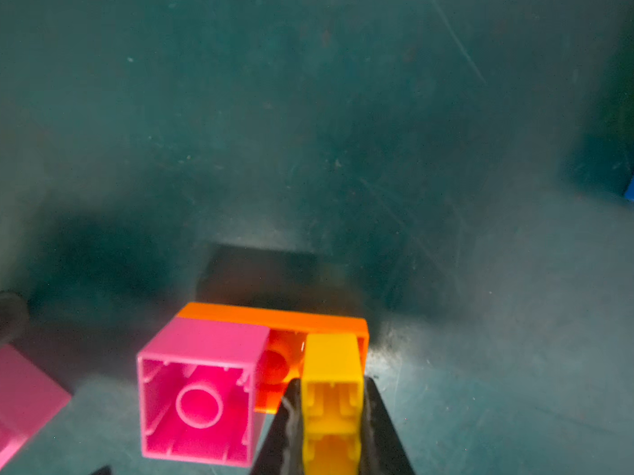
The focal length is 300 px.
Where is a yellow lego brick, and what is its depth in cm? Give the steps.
Pixel: (332, 377)
Edge pixels: (302, 408), (361, 407)
Size in the image = √((361 - 302)² + (408 - 407)²) = 59 px
Actual size ≈ 1.4 cm
Depth = focal length × actual size / size in the image = 300 × 1.4 / 59 = 7.1 cm
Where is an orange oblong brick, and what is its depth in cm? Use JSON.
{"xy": [291, 325], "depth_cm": 9.7}
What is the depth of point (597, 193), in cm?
10.2
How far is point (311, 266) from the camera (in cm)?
11.0
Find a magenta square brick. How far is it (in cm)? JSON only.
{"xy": [201, 424], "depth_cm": 8.3}
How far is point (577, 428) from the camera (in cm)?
12.1
